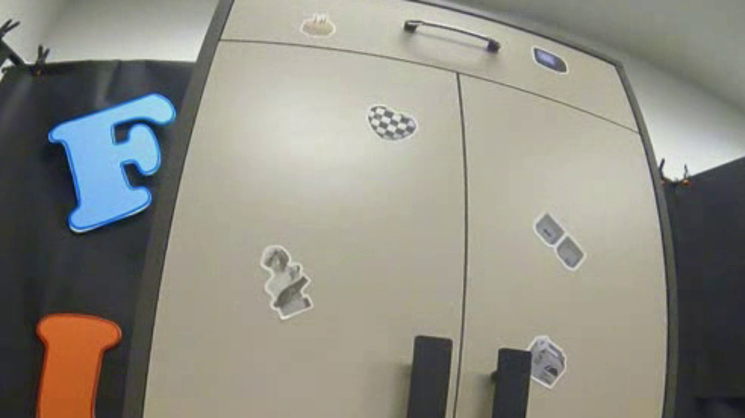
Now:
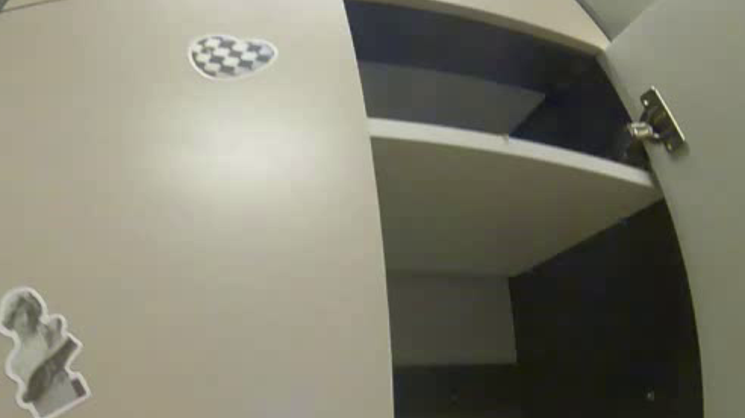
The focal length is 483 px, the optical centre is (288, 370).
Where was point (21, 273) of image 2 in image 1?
[272, 240]
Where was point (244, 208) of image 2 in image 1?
[398, 224]
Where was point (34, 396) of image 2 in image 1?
[280, 304]
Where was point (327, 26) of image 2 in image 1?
[450, 107]
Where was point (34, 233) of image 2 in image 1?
[281, 218]
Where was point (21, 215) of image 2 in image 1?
[272, 205]
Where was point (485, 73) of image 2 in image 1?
hidden
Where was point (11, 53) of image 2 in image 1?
[242, 86]
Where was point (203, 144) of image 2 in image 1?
[378, 183]
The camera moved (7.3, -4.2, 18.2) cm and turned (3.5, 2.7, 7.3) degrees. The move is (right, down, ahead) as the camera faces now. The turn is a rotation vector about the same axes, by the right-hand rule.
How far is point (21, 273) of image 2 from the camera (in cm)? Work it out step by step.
In image 1: (272, 240)
Lens distortion: too large to triangulate
Depth by eye ≈ 17.9 cm
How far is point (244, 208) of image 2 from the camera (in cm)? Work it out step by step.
In image 1: (398, 224)
Lens distortion: too large to triangulate
Depth by eye ≈ 19.0 cm
